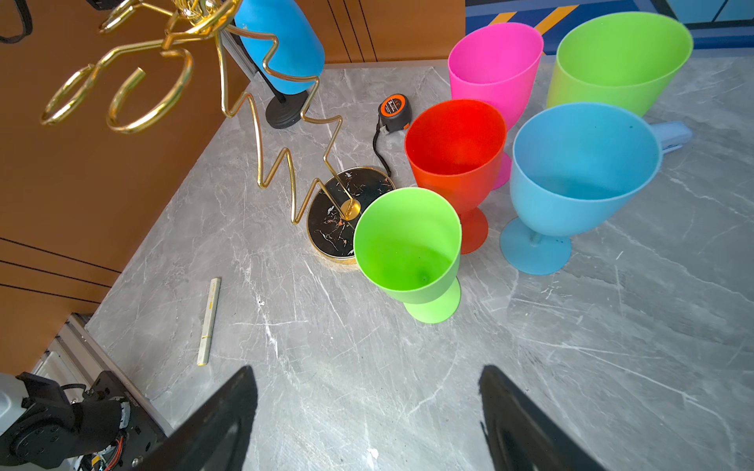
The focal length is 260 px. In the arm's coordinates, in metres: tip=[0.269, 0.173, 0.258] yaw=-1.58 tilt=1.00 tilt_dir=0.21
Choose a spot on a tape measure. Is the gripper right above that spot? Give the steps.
Tape measure: pixel (394, 110)
Going straight down, the gripper lands at: (442, 384)
Gap right in the picture ≈ -0.029 m
Gap up in the picture ≈ 0.385 m
Picture right, in the arm's axes = (cos(yaw), sin(yaw)) = (cos(-1.58), sin(-1.58)) = (-0.009, -1.000)
Picture up, in the arm's axes = (-sin(yaw), cos(yaw)) = (1.000, -0.009)
Move = gap right × picture right + gap up × picture up = -0.029 × (-0.009, -1.000) + 0.385 × (1.000, -0.009) = (0.385, 0.026) m
Goal = tip + move = (0.269, 0.173) + (0.385, 0.026) = (0.654, 0.199) m
Distance to move = √(0.385² + 0.026²) = 0.386 m
Lined up (within 0.02 m)? 0.386 ≥ 0.02, so no
